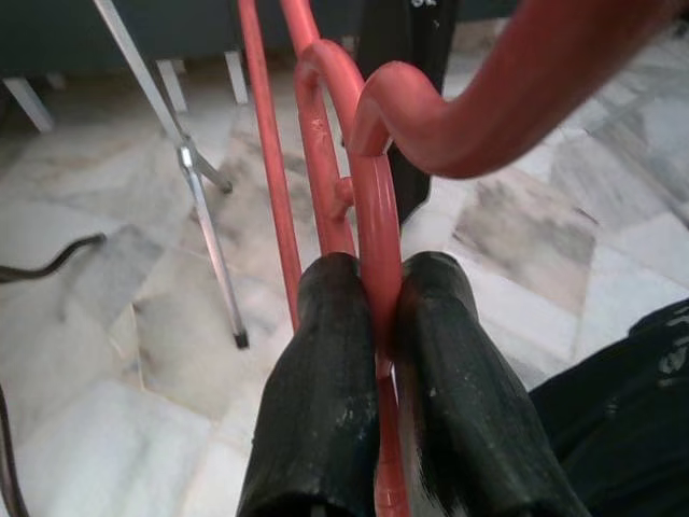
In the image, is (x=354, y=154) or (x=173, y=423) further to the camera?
(x=173, y=423)

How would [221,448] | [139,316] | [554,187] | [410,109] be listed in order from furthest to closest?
[554,187] → [139,316] → [221,448] → [410,109]

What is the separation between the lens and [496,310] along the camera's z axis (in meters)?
0.895

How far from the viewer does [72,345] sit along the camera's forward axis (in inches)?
34.02

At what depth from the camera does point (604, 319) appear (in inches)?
34.77

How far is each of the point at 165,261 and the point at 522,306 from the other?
2.607ft

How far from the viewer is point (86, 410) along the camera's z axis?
2.586 feet

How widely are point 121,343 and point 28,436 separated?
0.214 meters

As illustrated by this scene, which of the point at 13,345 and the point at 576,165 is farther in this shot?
the point at 576,165

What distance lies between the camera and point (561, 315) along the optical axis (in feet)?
2.920

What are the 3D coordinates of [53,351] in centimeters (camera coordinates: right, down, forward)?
(-59.3, 18.6, 85.7)

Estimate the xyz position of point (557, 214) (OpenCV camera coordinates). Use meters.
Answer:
(0.517, -0.110, 1.055)

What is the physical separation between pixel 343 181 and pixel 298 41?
5.4 centimetres

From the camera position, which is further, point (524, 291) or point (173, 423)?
point (524, 291)

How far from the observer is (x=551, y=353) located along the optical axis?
2.754ft

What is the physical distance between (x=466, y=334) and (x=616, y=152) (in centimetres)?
137.5

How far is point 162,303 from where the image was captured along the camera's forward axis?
913mm

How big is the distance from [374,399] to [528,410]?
0.073 feet

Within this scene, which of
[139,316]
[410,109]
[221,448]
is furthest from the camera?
[139,316]

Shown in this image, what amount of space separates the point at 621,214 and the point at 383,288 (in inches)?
46.56

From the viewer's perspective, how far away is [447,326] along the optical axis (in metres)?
0.067

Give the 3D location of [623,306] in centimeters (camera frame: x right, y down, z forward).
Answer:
(58.4, 9.9, 90.1)

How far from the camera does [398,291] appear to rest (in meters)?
0.084
